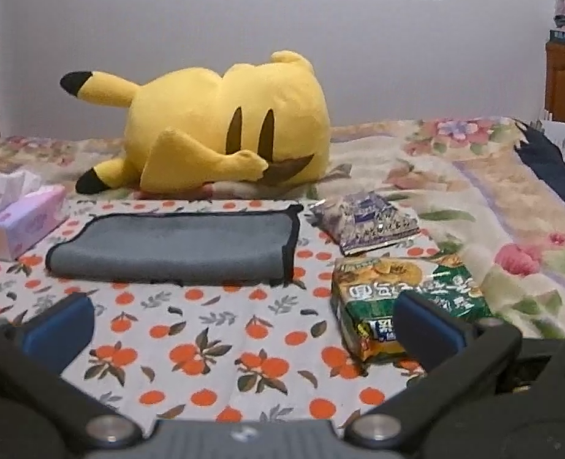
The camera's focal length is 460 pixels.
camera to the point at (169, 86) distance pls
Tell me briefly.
In camera coordinates, the point at (169, 86) has a depth of 78.0 centimetres.
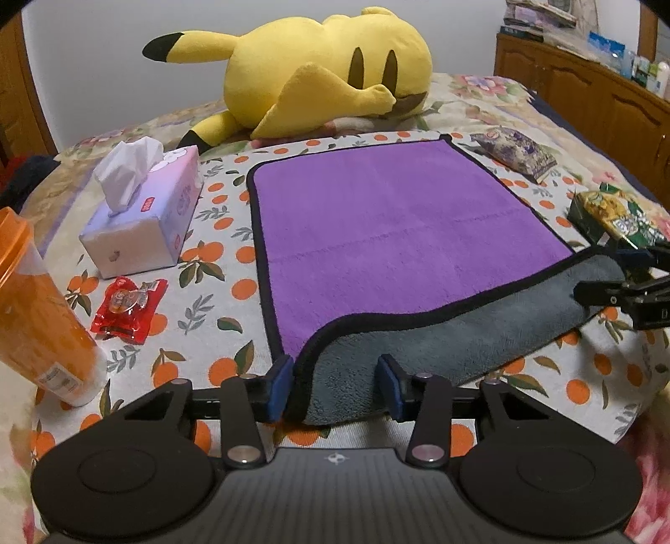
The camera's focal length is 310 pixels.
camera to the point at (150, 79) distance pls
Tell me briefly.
In camera coordinates, the point at (150, 79) has a depth of 102.9 centimetres.
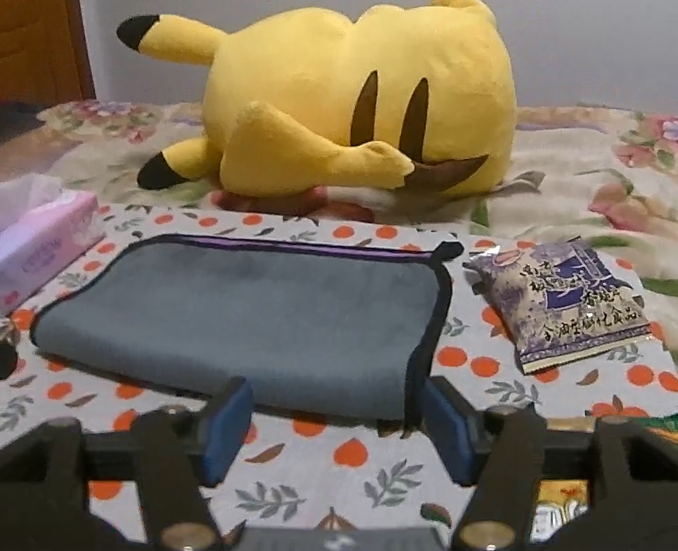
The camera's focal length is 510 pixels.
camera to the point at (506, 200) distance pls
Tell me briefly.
In camera coordinates, the point at (506, 200) has a depth of 56.7 centimetres.
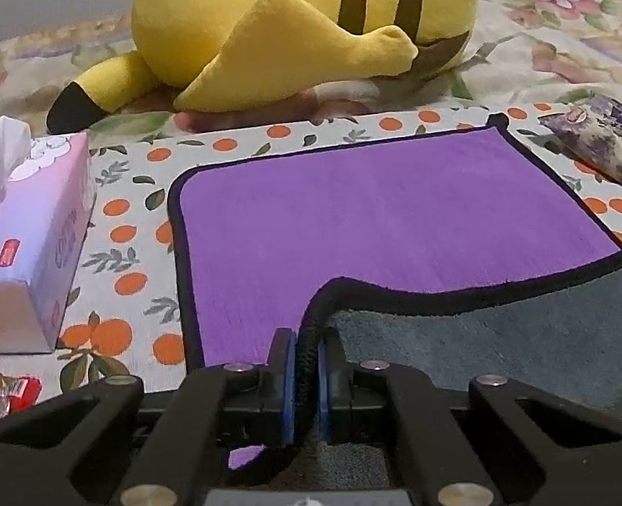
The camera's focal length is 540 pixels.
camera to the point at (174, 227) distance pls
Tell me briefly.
In camera coordinates, the point at (174, 227) has a depth of 34.9 centimetres.
